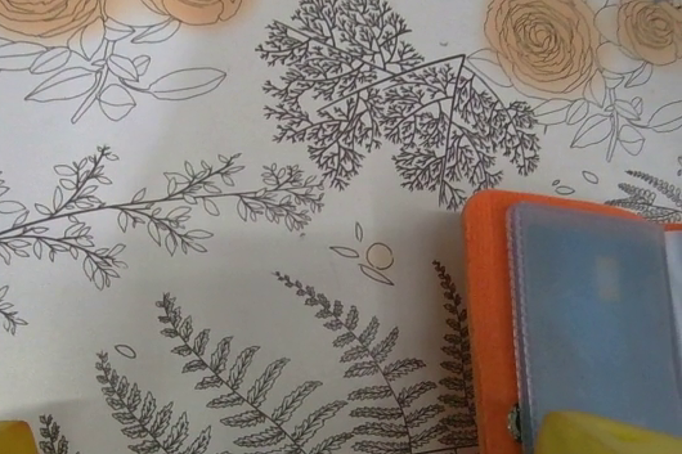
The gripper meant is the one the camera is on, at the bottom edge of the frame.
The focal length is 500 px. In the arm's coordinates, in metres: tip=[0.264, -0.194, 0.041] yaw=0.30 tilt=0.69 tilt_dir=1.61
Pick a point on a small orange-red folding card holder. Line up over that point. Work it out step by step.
Small orange-red folding card holder: at (487, 336)
Spot straight below the gripper: (261, 425)
Offset right in the picture ≈ 0.047 m
Offset up in the picture ≈ 0.019 m
Picture right, in the arm's axes = (cos(yaw), sin(yaw)) = (cos(0.30), sin(0.30)) = (0.955, 0.296)
Picture up, in the arm's axes = (-sin(yaw), cos(yaw)) = (-0.296, 0.955)
Move = offset right · picture right + offset up · picture up = 0.047 · (0.955, 0.296) + 0.019 · (-0.296, 0.955) = (0.039, 0.032) m
Target = tip + move = (0.264, -0.194) + (0.039, 0.032) = (0.303, -0.162) m
Distance to move = √(0.039² + 0.032²) = 0.050 m
Already lined up (within 0.02 m)? 0.050 ≥ 0.02, so no
